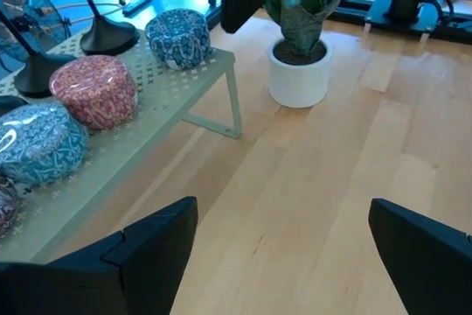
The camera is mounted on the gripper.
**Which way and how far, horizontally and vertically, to line the fingers up with the blue patterned tin at (x=32, y=143)? Round it.**
left: 17 cm, up: 0 cm

**Side offset from my fingertips to the pink tin at (x=93, y=86)? Round it.**
left: 14 cm

**Specify the displacement of the fingertips to the stand at (x=110, y=38), resolved along the gripper's left-right, up-down and forward-back axes. Round it.**
left: 18 cm, up: 8 cm, forward: 25 cm

**In the robot's wrist image, does the tool tip move up or down to aim at the pink tin at (x=93, y=86)?**
up

